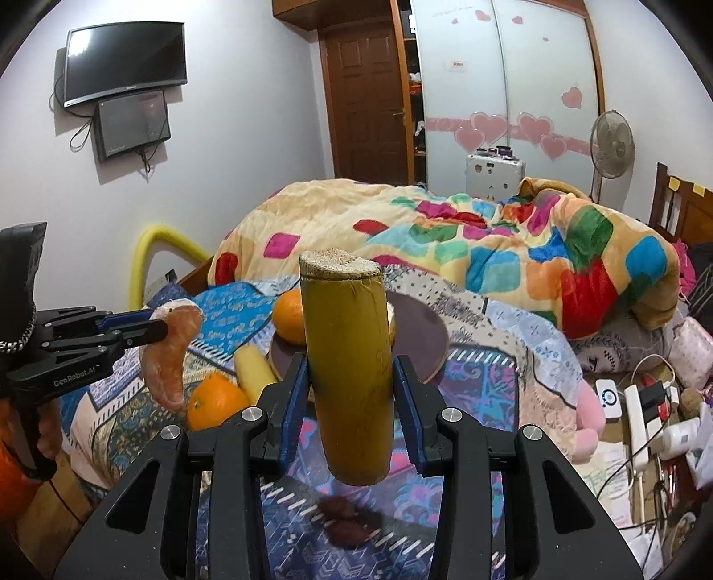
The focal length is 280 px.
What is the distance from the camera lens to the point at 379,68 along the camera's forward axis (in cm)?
194.0

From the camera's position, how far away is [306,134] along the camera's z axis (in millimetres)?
2309

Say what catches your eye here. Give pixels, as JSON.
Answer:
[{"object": "wall television", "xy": [125, 60]}]

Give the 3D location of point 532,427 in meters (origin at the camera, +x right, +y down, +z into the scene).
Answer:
(0.057, 0.040, 0.064)

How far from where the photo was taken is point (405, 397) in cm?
9.0

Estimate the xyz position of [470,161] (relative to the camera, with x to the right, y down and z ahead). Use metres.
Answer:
(0.748, -0.826, 1.431)

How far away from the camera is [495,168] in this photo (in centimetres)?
134.8

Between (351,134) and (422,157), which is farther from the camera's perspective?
(351,134)

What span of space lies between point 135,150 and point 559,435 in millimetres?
1690

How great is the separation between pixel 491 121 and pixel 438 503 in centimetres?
211.7

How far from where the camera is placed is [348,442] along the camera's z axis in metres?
0.110

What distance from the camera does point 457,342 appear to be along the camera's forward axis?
29.4 centimetres

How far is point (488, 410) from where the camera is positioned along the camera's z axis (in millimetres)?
214

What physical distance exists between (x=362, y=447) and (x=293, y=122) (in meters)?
2.582

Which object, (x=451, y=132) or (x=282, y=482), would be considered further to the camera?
(x=451, y=132)

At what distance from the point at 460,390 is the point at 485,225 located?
719 millimetres

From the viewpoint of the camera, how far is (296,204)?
0.803 m

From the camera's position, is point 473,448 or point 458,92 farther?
point 458,92
